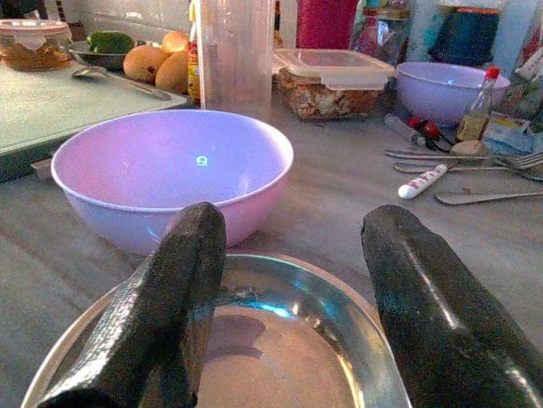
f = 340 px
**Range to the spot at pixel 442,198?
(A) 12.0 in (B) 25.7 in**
(A) 12.0 in

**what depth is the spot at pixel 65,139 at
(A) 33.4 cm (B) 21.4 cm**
(A) 33.4 cm

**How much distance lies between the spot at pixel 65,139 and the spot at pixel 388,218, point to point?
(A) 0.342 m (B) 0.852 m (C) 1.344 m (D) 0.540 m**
(A) 0.342 m

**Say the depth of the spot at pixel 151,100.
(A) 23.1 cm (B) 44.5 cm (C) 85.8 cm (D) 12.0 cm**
(B) 44.5 cm

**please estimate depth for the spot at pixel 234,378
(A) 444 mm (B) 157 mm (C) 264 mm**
(B) 157 mm

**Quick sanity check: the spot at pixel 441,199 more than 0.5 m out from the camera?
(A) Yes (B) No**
(B) No

